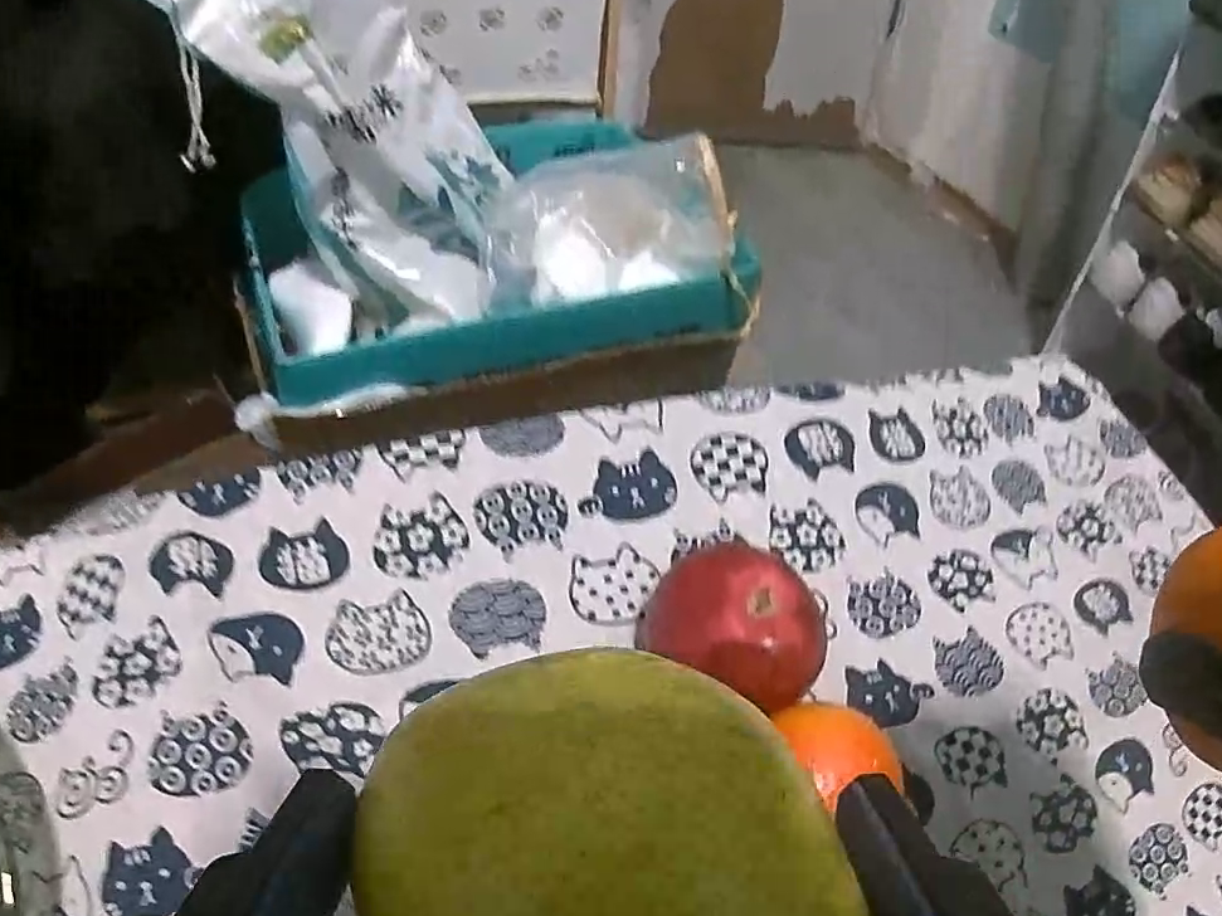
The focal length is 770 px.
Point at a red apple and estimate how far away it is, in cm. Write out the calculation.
Location: (731, 613)
Endpoints: (663, 579), (823, 660)
Apparent span = sqrt((823 - 663)^2 + (660 - 579)^2) = 179 px
True span: about 6.7 cm
Distance = focal length * true span / apparent span = 770 * 6.7 / 179 = 28.8 cm
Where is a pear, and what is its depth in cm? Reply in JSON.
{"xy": [605, 886], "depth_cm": 7.9}
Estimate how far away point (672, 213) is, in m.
0.503
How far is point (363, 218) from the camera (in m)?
0.471
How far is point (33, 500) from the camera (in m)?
0.640
